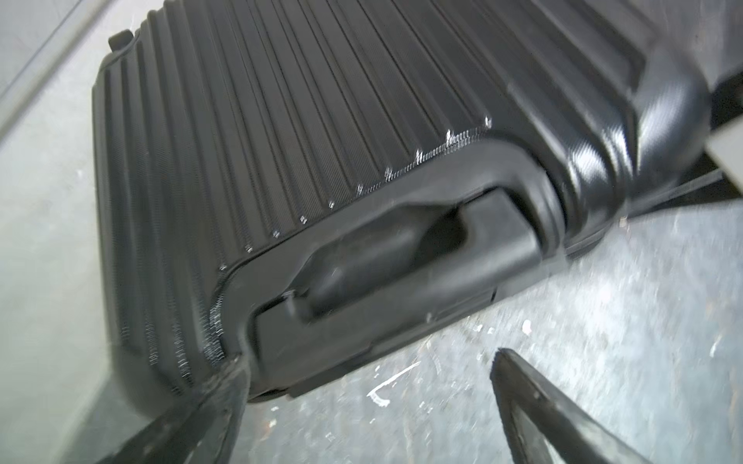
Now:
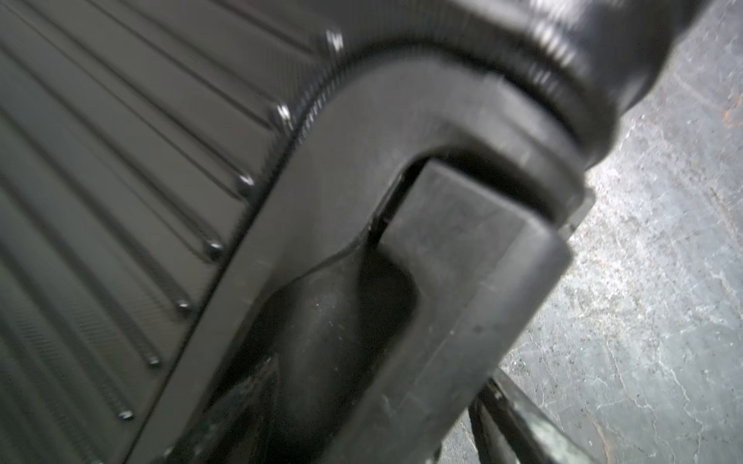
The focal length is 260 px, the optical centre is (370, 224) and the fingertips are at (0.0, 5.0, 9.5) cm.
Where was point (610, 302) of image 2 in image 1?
[560, 384]
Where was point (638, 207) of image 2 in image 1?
[613, 331]
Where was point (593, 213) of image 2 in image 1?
[578, 316]
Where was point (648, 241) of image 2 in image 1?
[609, 358]
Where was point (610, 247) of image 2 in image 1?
[578, 346]
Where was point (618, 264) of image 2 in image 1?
[579, 361]
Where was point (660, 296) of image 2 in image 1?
[599, 401]
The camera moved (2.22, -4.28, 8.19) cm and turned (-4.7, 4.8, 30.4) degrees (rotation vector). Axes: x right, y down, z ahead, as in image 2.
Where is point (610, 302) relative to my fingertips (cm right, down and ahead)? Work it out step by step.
Same point in image 1: (560, 384)
Lens distortion: small, but non-square pixels can throw off triangulation
Depth by eye ≈ 21.9 cm
Right of the camera ≈ 20.3 cm
Down from the camera ≈ 6.2 cm
From the fingertips = (right, down, depth) − fingertips = (20.3, 6.2, 21.9) − (0.0, 5.0, 9.5) = (20.3, 1.2, 12.4) cm
Is that point where the fingertips would close? no
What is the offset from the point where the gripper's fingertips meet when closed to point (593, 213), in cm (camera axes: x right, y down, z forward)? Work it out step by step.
Same point in image 1: (578, 316)
Lens distortion: small, but non-square pixels can throw off triangulation
Depth by eye ≈ 22.8 cm
Right of the camera = (x − centre x) × depth / focal length = (593 − 370) × 22.8 / 260 = 19.6 cm
Down from the camera = (y − centre y) × depth / focal length = (213 − 224) × 22.8 / 260 = -1.0 cm
From the fingertips = (right, down, depth) − fingertips = (19.6, -1.0, 22.8) − (0.0, 5.0, 9.5) = (19.6, -6.0, 13.3) cm
Is that point where the fingertips would close? no
